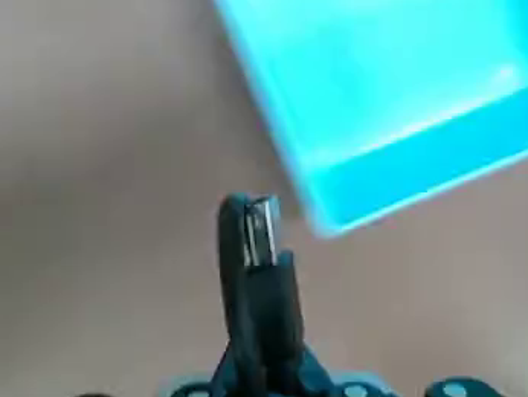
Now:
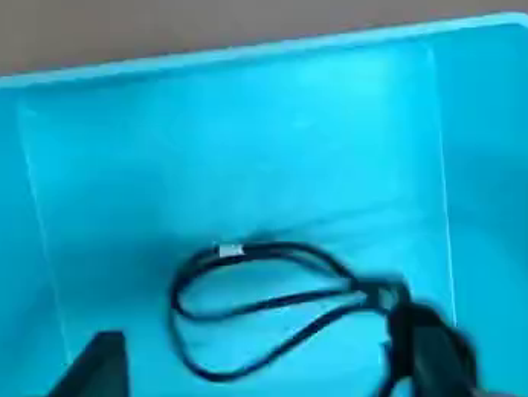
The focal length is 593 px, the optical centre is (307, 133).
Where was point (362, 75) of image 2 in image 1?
out of view
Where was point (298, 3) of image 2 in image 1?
out of view
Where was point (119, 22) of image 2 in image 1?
out of view
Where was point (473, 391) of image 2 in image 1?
on the gripper
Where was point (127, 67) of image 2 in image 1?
out of view
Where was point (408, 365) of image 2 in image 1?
on the gripper
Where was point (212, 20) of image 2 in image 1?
out of view
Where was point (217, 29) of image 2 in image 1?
out of view
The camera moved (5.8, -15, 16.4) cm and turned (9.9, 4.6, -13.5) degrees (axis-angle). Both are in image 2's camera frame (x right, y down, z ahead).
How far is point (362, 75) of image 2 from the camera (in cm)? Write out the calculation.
Same point in image 1: out of view, so can't triangulate
Estimated depth ≈ 30.9 cm
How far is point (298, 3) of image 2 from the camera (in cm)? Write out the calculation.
Same point in image 1: out of view, so can't triangulate
Estimated depth ≈ 29.8 cm
